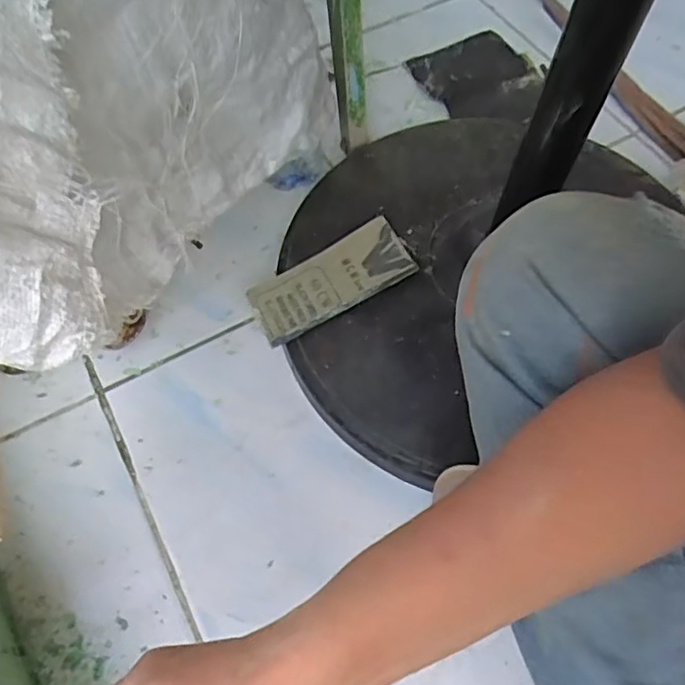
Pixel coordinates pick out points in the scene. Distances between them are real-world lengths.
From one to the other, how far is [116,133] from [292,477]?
0.909ft

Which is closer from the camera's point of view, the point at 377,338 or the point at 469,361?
the point at 469,361

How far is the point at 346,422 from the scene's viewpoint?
1.526 ft

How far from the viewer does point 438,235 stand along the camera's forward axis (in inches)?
20.12

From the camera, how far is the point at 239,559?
44.4 centimetres

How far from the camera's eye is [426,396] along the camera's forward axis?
45.2 cm

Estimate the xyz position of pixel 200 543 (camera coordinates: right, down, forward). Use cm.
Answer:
(-10.8, 15.2, 45.0)

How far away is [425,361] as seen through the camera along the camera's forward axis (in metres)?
0.459

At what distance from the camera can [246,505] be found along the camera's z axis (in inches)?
18.11

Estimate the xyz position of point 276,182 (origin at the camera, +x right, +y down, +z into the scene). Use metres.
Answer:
(-0.067, -0.162, 0.604)

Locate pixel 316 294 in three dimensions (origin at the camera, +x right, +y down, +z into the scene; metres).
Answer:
(-0.022, -0.041, 0.508)

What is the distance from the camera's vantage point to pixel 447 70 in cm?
66.9

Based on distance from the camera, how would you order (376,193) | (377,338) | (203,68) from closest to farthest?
(203,68)
(377,338)
(376,193)

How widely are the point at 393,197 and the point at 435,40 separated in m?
0.301

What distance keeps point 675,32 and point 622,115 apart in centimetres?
15.6

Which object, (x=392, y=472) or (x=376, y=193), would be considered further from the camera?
(x=376, y=193)

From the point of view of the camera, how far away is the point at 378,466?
474 mm

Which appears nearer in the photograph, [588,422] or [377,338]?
[588,422]

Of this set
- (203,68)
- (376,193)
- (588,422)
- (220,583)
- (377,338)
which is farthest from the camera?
(376,193)

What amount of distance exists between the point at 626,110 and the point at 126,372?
57.2cm

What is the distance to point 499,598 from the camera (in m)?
0.244

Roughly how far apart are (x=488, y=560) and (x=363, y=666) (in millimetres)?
64

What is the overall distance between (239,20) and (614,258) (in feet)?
0.912
